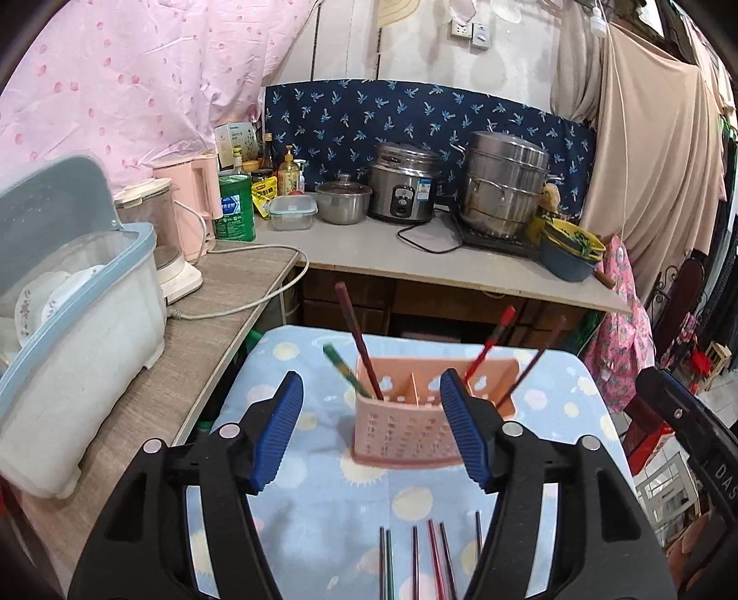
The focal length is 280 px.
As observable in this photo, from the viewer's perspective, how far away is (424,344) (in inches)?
20.50

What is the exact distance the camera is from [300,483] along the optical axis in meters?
0.290

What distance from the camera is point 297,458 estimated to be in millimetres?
319

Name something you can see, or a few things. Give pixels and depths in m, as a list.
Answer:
- pink utensil holder [408,427]: 0.268 m

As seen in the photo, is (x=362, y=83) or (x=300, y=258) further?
(x=362, y=83)

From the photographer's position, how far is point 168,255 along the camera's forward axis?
47.8cm

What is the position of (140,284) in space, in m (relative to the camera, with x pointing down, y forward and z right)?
(-0.019, 0.263, -0.281)

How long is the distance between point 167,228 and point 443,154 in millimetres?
1004

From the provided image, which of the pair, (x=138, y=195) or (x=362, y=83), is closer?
(x=138, y=195)

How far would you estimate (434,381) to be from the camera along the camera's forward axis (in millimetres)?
314

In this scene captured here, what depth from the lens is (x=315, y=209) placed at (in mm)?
810

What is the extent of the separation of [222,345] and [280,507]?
24.8 cm

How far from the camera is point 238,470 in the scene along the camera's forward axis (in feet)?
0.199

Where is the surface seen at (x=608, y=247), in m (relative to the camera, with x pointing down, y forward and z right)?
(-0.226, 0.889, 1.026)

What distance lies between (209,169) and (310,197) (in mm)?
431

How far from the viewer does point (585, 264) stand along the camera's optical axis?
68.2cm

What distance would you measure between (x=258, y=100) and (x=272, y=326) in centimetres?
92.5
